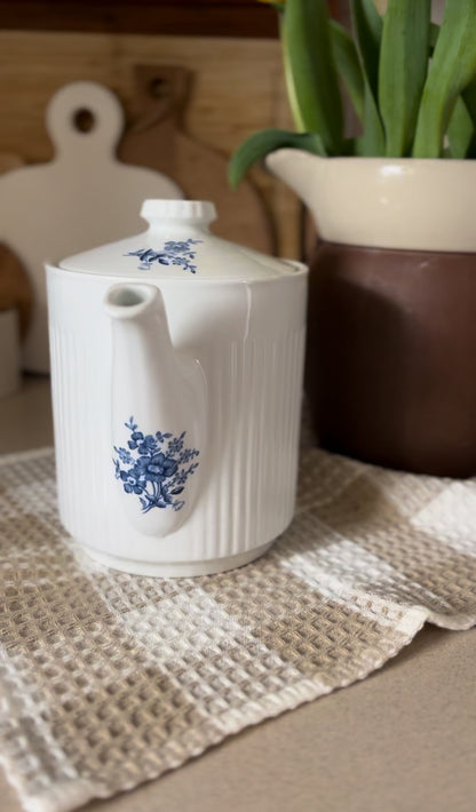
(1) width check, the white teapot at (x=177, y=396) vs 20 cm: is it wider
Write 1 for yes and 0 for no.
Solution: 0
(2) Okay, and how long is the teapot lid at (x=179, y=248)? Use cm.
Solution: roughly 10.4 cm
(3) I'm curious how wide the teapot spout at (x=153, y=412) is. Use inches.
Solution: roughly 1.5 in
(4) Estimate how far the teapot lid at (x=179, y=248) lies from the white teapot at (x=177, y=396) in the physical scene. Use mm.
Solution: roughly 70 mm
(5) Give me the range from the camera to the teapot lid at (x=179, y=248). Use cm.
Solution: roughly 51.2 cm
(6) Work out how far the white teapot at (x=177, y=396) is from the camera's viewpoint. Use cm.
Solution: roughly 48.8 cm
